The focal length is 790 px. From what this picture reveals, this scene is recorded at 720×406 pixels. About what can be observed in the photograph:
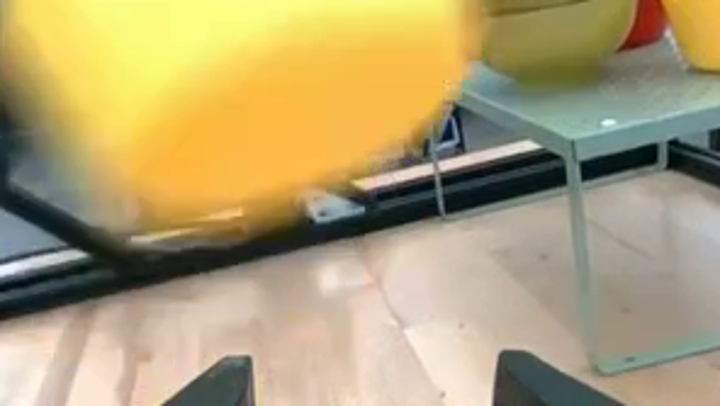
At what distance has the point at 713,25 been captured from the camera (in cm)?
44.3

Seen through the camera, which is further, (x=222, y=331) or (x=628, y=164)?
(x=628, y=164)

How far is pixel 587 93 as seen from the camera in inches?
18.95

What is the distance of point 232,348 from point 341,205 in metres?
0.231

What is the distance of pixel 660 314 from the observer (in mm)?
496

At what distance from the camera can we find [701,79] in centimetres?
46.3

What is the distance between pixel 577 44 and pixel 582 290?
0.502ft

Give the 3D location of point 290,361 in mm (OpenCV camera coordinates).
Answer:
(-47, 107, 524)

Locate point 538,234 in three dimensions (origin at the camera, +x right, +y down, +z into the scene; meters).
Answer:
(0.145, 0.027, 0.659)

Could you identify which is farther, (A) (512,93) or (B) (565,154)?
(A) (512,93)

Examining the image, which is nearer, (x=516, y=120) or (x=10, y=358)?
(x=516, y=120)

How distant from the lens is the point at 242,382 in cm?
9.3

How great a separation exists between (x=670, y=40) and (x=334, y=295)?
0.995 feet

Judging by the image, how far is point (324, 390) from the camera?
478mm

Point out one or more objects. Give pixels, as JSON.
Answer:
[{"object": "held bowl", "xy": [239, 27]}]

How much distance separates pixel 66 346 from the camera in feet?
2.006

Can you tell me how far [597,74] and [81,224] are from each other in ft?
1.457

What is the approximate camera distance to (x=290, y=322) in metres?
0.583
